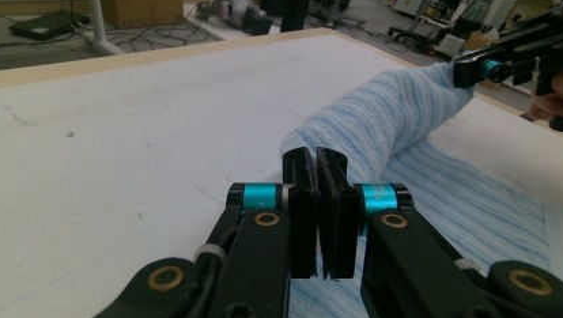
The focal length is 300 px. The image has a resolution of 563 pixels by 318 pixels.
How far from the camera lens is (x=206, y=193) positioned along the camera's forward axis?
210 millimetres

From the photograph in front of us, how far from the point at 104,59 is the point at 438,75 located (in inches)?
14.44

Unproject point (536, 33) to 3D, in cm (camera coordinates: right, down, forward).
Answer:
(21.6, -10.7, 24.8)

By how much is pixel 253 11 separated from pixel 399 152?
7.651ft

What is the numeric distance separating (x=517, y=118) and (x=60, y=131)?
582 millimetres

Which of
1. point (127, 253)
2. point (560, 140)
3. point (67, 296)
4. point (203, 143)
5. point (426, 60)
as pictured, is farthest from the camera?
point (426, 60)

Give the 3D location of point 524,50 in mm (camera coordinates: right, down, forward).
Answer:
(194, -86, 233)

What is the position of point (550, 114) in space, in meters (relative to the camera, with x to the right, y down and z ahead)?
(0.258, -0.042, 0.280)

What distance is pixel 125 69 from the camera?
0.323 m

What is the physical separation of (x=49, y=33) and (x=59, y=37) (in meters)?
0.048

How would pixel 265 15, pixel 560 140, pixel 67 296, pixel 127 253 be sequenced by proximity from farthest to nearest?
pixel 265 15 → pixel 560 140 → pixel 127 253 → pixel 67 296

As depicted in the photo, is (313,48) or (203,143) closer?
(203,143)

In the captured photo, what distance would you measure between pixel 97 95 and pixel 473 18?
390.7 centimetres

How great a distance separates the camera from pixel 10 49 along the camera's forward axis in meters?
1.534

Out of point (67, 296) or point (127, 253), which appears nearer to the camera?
point (67, 296)

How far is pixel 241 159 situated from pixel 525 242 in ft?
0.792

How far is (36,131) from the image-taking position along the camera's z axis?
225 mm

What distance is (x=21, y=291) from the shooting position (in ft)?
0.462

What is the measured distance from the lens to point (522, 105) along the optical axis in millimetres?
2464

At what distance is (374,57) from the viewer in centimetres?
54.1

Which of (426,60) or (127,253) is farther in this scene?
(426,60)

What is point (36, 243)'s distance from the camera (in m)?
0.160

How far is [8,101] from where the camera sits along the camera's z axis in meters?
0.246
